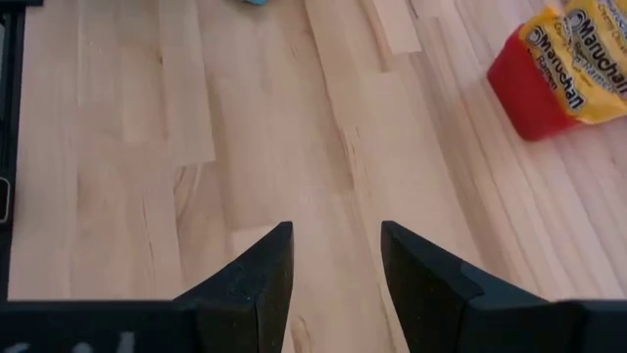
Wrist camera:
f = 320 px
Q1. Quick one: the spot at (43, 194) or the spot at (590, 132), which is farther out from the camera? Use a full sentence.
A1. Of the spot at (590, 132) and the spot at (43, 194), the one sitting further away is the spot at (590, 132).

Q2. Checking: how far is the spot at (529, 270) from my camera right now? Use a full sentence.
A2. From the viewpoint of this photo, the spot at (529, 270) is 33.1 centimeters away.

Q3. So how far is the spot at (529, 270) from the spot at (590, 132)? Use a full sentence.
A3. A string stretched from the spot at (529, 270) to the spot at (590, 132) would measure 20.3 centimeters.

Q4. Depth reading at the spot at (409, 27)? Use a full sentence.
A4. The camera sees the spot at (409, 27) at a depth of 42.0 centimeters.

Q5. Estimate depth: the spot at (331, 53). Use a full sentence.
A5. The spot at (331, 53) appears at a camera distance of 39.7 centimeters.

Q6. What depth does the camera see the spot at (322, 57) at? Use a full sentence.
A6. Relative to the camera, the spot at (322, 57) sits at a depth of 39.3 centimeters.

